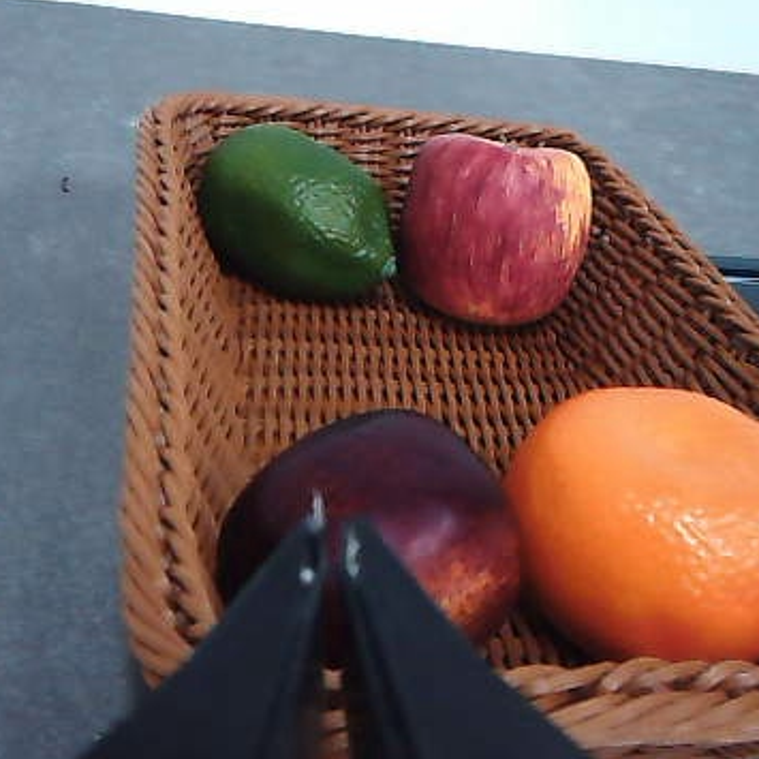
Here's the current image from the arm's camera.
Left/right direction to push the orange at (672,520) to the basket at (236,368): left.
In the frame, the green fruit at (293,214) relative to the orange at (672,520) is on the left.
Pushing the orange at (672,520) to the basket at (236,368) moves it, in depth from the camera, farther
Pushing the orange at (672,520) to the green fruit at (293,214) moves it, in depth from the camera, farther
